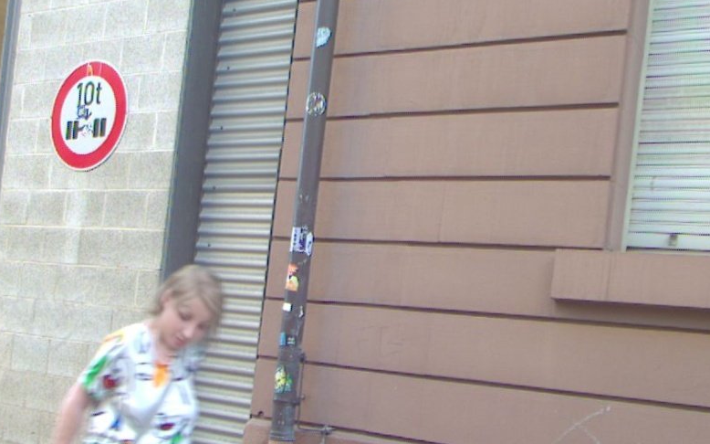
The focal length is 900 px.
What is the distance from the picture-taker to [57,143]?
5037 millimetres

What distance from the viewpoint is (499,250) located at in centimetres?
376

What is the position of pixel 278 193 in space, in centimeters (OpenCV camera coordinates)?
(-38, -13, 443)

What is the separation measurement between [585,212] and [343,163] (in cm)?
112

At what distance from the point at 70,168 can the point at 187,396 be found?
6.98 ft

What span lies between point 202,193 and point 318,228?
0.99 metres

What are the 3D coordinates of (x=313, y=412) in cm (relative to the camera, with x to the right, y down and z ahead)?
(-19, 82, 400)

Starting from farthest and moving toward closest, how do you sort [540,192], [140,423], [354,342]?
1. [354,342]
2. [540,192]
3. [140,423]

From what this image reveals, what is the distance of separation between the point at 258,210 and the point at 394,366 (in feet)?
4.00

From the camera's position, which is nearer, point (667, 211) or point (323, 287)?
point (667, 211)

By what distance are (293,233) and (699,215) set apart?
67.9 inches

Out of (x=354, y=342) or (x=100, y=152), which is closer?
(x=354, y=342)

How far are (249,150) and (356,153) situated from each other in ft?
2.63

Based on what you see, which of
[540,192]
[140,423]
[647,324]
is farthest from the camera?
[540,192]

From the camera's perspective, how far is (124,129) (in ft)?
15.9

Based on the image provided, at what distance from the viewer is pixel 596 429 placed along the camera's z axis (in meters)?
3.41

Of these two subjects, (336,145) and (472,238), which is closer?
(472,238)

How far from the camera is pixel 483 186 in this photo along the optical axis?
12.5 feet

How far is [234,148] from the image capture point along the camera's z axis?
4788 mm

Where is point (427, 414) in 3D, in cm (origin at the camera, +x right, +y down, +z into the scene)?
(31, 78, 375)

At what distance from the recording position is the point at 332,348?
4020 millimetres

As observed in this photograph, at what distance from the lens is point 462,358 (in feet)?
12.2

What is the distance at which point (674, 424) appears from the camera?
3.29 metres
